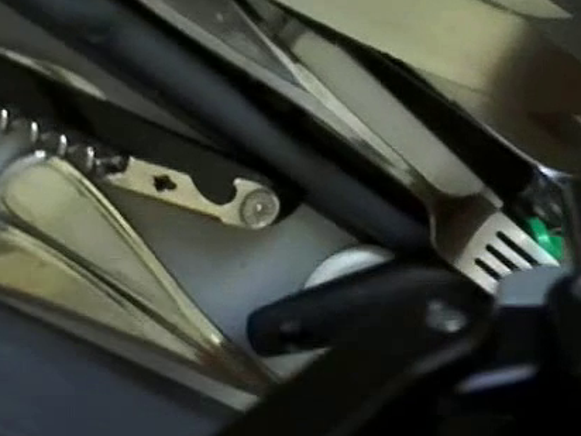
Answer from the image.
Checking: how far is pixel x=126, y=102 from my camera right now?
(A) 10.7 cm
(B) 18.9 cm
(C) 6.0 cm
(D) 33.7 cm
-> (D)
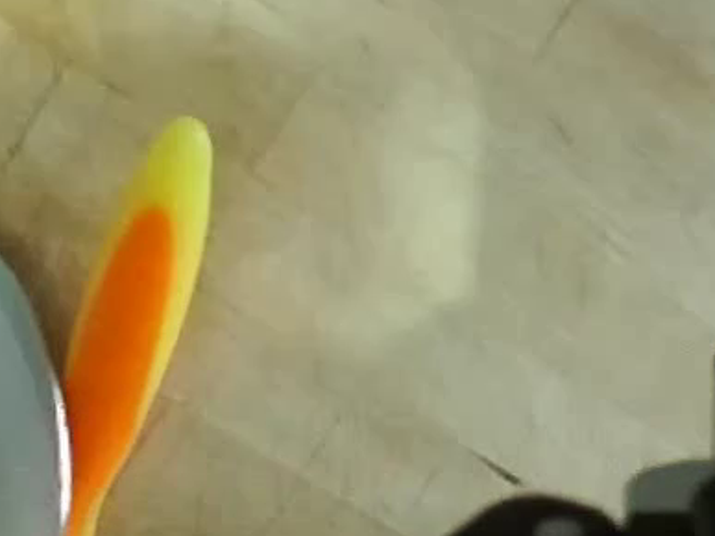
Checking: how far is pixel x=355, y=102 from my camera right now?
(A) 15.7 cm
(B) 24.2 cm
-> (B)
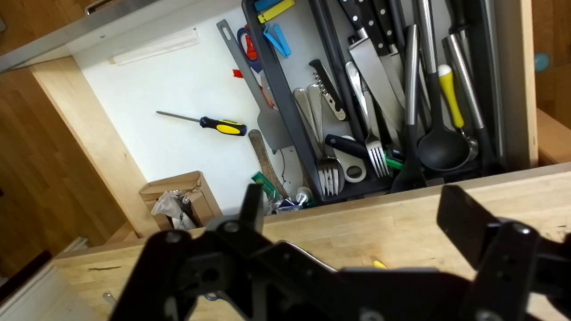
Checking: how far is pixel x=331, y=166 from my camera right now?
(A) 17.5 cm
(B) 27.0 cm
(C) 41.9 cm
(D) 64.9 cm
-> (D)
